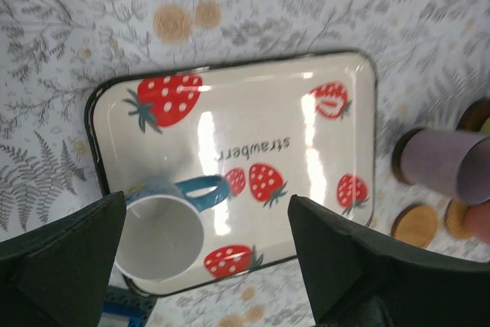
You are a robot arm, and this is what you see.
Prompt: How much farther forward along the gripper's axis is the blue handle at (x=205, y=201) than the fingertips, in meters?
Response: 0.066 meters

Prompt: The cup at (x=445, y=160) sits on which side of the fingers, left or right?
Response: right

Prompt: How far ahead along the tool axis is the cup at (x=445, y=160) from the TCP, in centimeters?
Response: 15.4 centimeters

